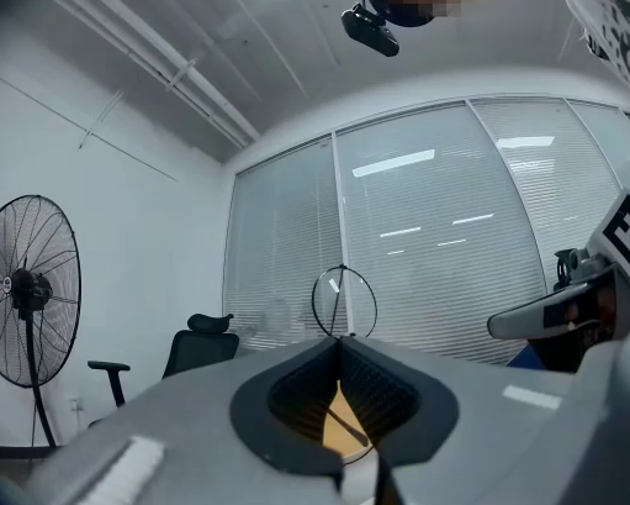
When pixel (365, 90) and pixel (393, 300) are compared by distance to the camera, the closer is pixel (393, 300).
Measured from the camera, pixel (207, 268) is 1.54 metres away.
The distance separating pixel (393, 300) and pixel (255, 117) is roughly 2.51 metres.
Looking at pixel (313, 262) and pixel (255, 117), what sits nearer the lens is pixel (313, 262).
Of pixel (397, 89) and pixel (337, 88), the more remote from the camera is pixel (337, 88).
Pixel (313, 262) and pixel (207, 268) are 0.99 metres apart.
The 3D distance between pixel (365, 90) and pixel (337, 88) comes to 0.34 metres.
